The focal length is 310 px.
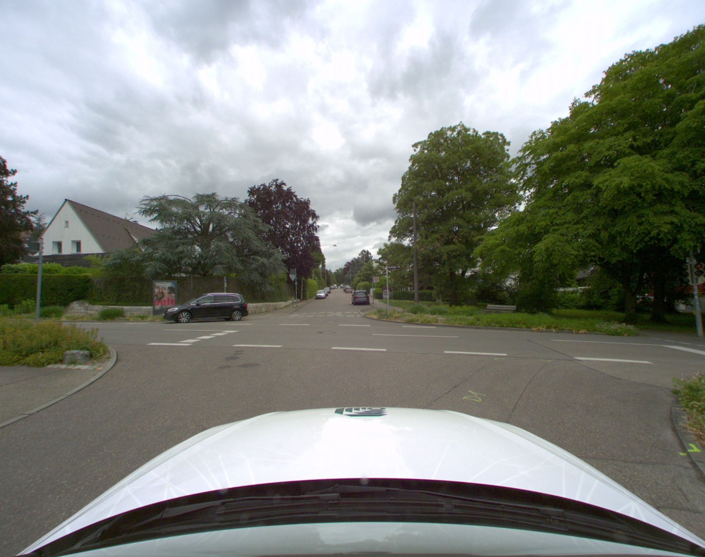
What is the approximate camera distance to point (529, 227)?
1711 cm

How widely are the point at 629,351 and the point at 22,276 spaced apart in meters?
34.2

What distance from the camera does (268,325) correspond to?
14607mm

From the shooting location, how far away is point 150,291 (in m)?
23.7

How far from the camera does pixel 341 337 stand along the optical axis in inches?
407

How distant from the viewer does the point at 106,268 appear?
21.8 meters

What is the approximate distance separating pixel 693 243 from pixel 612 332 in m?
4.51

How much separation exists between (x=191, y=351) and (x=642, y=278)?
23127 millimetres

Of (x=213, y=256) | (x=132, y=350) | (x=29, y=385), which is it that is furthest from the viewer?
(x=213, y=256)

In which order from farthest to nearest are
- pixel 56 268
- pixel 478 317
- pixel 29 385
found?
1. pixel 56 268
2. pixel 478 317
3. pixel 29 385

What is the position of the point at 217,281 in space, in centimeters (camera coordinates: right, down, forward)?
(-1128, 32, 2600)

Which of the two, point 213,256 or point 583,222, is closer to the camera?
point 583,222

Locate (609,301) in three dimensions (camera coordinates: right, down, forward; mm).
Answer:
(24808, 2207, 29591)

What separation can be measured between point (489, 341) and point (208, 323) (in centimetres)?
1339

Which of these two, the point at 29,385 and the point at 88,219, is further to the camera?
the point at 88,219

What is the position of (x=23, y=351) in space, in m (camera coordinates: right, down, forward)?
(-7.83, 1.73, 7.42)

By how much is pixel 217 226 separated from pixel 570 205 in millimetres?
24260

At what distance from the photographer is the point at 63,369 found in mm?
6532

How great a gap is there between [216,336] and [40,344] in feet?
14.0

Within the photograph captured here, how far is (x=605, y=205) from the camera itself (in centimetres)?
1454

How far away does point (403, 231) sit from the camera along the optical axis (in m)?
30.6

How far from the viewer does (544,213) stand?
17.1m

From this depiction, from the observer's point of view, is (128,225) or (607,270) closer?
(607,270)
